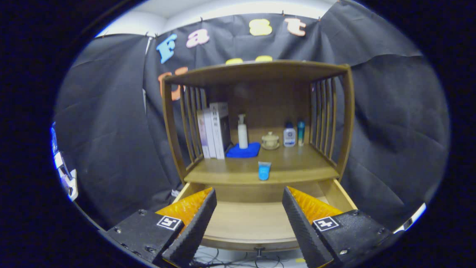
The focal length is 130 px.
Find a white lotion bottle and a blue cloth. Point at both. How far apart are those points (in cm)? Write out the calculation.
White lotion bottle: at (242, 129), depth ≈ 64.5 cm
Blue cloth: at (237, 153), depth ≈ 59.4 cm
Difference in the image plane ≈ 12.6 cm
Depth difference = 64.5 - 59.4 = 5.1 cm
Total distance = √(difference in the image plane² + depth difference²) = √(12.6² + 5.1²) = 13.6 cm
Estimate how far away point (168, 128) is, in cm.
34.1
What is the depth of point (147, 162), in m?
0.972
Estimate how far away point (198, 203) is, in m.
0.101
